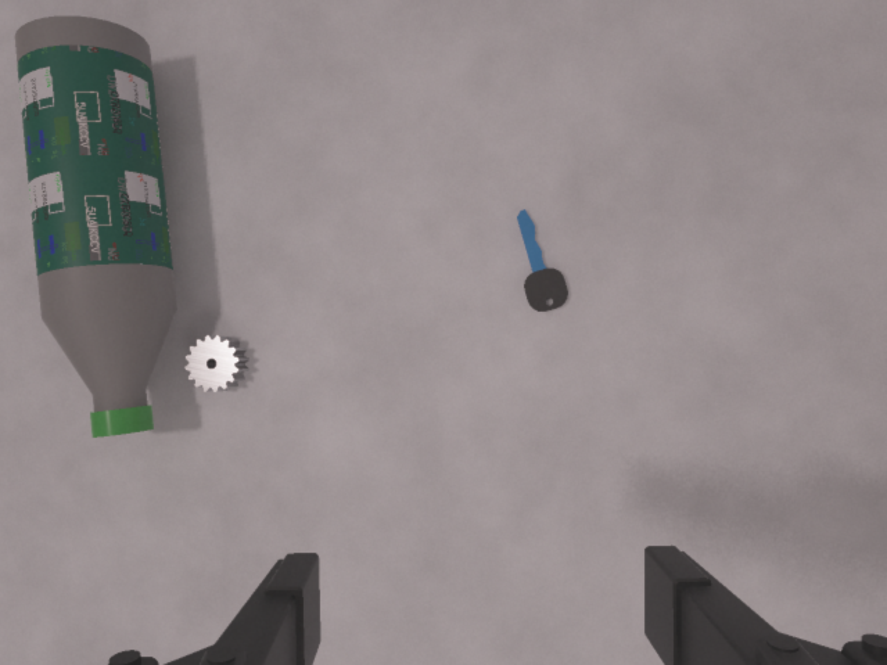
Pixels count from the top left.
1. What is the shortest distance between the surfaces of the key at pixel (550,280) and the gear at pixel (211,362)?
roughly 16.0 cm
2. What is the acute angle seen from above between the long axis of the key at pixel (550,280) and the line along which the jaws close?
roughly 75 degrees
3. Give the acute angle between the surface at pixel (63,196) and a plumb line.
roughly 87 degrees
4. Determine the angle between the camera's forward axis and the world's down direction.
roughly 8 degrees
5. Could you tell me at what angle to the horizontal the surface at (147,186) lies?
roughly 78 degrees
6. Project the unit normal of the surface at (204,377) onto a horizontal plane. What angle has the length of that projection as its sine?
roughly 0 degrees
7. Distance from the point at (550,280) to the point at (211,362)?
roughly 19.3 cm
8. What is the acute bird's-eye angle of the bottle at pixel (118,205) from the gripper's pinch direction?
roughly 84 degrees
